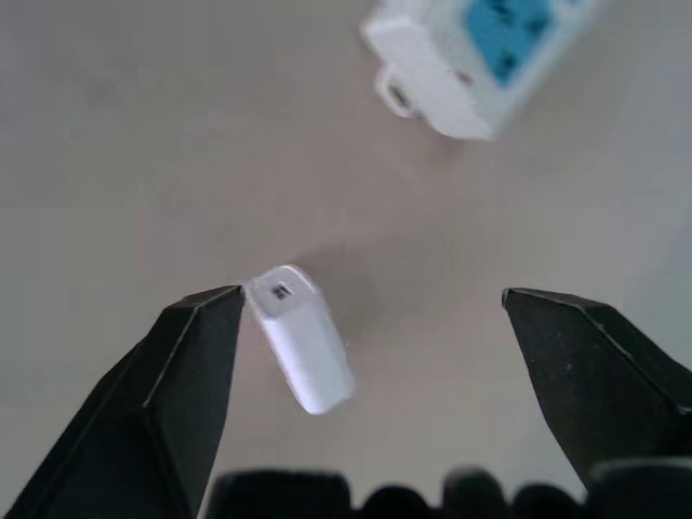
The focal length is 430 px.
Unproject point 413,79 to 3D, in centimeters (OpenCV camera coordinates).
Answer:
(3.1, -7.5, 17.7)

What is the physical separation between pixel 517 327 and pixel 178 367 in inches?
2.95

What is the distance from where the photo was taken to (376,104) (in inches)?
7.64

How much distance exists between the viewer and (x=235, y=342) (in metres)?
0.10

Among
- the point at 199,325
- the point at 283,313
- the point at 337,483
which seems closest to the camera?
the point at 337,483

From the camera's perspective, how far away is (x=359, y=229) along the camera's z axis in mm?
218

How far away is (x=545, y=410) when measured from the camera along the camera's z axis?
0.284 ft

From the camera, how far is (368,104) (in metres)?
0.19

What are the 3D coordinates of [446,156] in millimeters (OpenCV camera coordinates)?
(56, -54, 226)

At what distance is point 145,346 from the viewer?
69 millimetres

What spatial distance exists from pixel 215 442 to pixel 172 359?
26 millimetres

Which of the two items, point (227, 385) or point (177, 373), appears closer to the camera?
point (177, 373)

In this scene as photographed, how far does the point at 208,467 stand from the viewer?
0.08 meters

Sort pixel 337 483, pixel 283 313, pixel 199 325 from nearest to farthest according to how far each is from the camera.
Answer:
pixel 337 483 → pixel 199 325 → pixel 283 313

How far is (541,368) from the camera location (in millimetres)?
89

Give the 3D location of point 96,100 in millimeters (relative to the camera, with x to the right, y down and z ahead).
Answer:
(-82, -54, 142)

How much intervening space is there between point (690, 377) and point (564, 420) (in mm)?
23

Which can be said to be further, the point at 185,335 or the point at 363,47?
the point at 363,47

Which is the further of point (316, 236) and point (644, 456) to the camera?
point (316, 236)

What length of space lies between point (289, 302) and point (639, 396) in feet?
0.43

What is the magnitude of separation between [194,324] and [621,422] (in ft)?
0.23

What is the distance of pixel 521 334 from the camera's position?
3.87 inches
